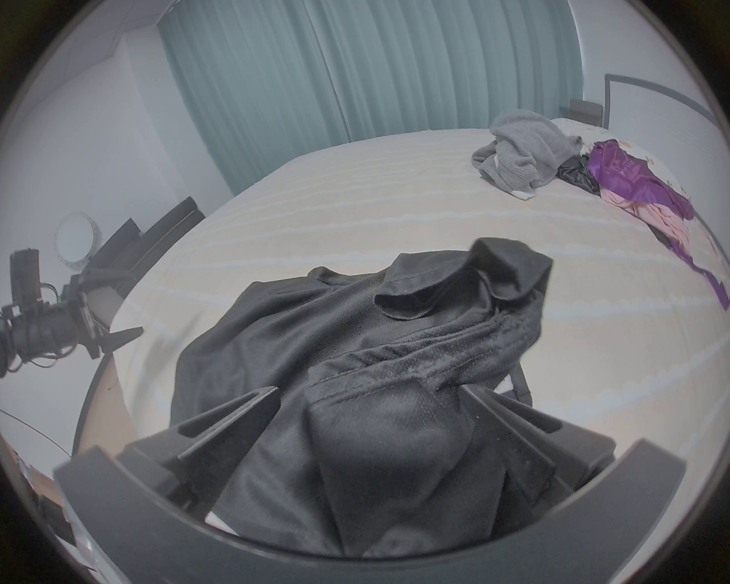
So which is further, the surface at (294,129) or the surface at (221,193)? That's the surface at (221,193).
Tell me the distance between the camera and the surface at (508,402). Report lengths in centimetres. 6.3 cm, roughly.
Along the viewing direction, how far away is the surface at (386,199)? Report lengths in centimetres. I'd estimate 31.0 cm.
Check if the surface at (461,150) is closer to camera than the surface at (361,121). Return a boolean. True
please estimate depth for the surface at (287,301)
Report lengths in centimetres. Approximately 16.3 cm.
